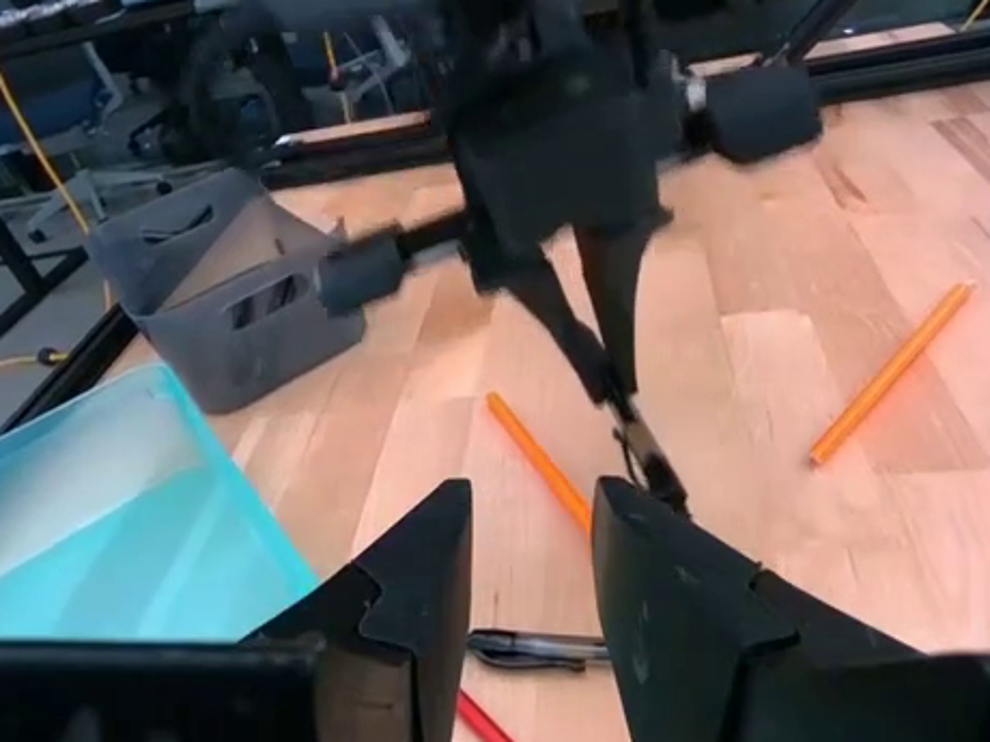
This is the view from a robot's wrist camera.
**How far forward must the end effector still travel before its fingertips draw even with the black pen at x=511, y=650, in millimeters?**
123 mm

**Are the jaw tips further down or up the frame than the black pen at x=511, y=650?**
up

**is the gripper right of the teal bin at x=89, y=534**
yes

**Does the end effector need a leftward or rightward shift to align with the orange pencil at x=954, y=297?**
right

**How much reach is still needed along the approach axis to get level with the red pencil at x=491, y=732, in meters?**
0.095 m

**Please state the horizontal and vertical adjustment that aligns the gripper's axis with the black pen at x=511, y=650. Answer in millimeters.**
right: 5 mm, then down: 131 mm

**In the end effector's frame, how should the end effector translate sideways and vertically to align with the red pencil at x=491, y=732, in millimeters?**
left: 3 mm, then down: 144 mm

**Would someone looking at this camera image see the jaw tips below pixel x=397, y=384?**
yes

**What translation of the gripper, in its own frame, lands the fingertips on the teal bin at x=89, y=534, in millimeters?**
left: 221 mm, then down: 148 mm, then forward: 234 mm

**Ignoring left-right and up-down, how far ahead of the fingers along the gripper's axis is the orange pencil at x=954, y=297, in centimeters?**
27.2 cm

